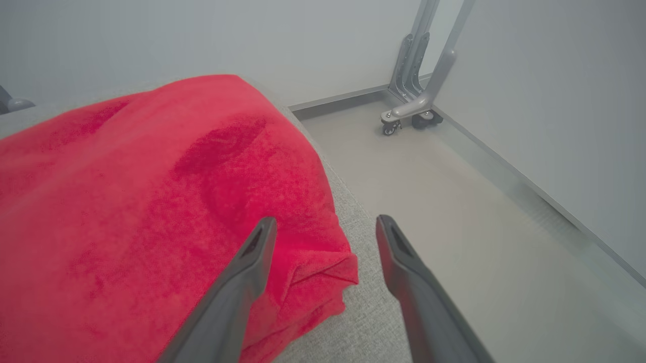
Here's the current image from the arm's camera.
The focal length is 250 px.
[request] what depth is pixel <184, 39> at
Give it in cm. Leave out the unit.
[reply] 46.3
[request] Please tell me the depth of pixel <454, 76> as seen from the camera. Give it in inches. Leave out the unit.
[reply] 20.6
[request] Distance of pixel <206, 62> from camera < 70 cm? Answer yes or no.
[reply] Yes
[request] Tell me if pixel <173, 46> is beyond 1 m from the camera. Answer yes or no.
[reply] No
